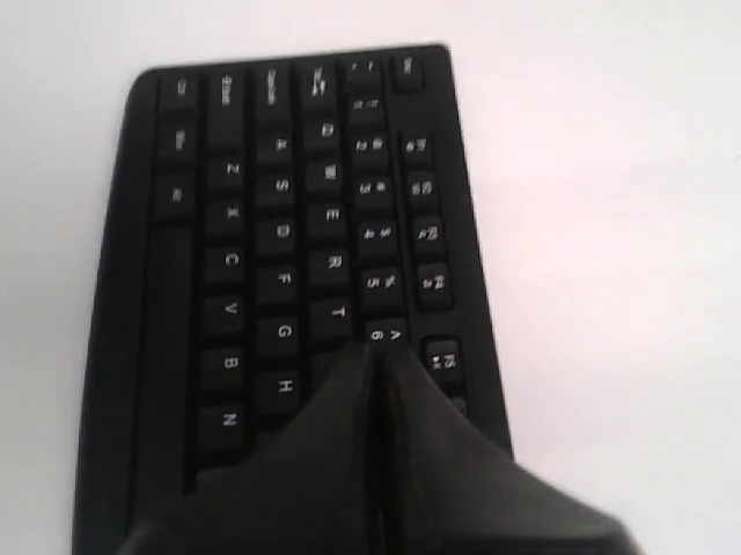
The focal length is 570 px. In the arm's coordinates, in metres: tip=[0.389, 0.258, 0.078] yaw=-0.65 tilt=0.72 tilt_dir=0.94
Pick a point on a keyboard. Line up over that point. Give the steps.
Keyboard: at (290, 220)
Going straight down, the gripper lands at: (371, 436)
Error right in the image ≈ -0.032 m
Error up in the image ≈ 0.076 m
Image right, in the arm's axes = (cos(yaw), sin(yaw)) = (cos(-0.65), sin(-0.65)) = (0.796, -0.605)
Image up, in the arm's axes = (-sin(yaw), cos(yaw)) = (0.605, 0.796)
Move = error right × image right + error up × image up = -0.032 × (0.796, -0.605) + 0.076 × (0.605, 0.796) = (0.021, 0.080) m
Goal = tip + move = (0.389, 0.258) + (0.021, 0.080) = (0.410, 0.338) m
Distance to move = √(0.021² + 0.080²) = 0.083 m
Lined up already (within 0.02 m)? 0.083 ≥ 0.02, so no
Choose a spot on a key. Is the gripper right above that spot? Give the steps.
Key: at (433, 283)
Going straight down, the gripper lands at: (371, 436)
Error right in the image ≈ 0.021 m
Error up in the image ≈ 0.051 m
Image right, in the arm's axes = (cos(yaw), sin(yaw)) = (cos(-0.65), sin(-0.65)) = (0.796, -0.605)
Image up, in the arm's axes = (-sin(yaw), cos(yaw)) = (0.605, 0.796)
Move = error right × image right + error up × image up = 0.021 × (0.796, -0.605) + 0.051 × (0.605, 0.796) = (0.048, 0.028) m
Goal = tip + move = (0.389, 0.258) + (0.048, 0.028) = (0.437, 0.286) m
Distance to move = √(0.048² + 0.028²) = 0.056 m
Lined up (within 0.02 m)? 0.056 ≥ 0.02, so no
